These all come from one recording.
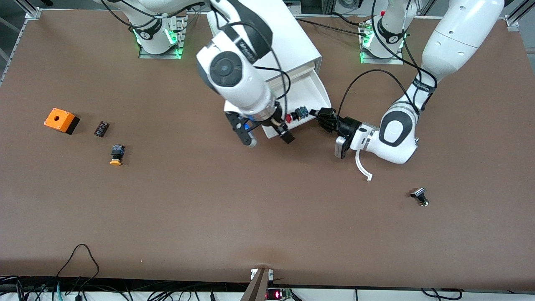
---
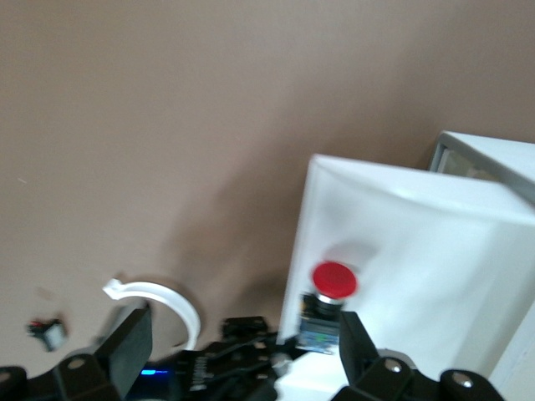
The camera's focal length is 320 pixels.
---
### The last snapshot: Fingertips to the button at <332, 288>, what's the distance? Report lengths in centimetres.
Around 11.6 cm to the button at <332, 288>.

